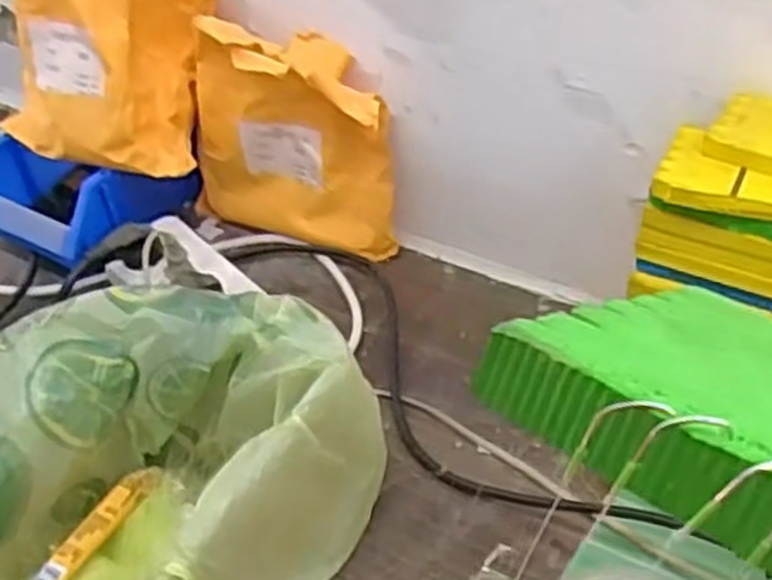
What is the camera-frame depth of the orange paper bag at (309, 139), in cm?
72.4
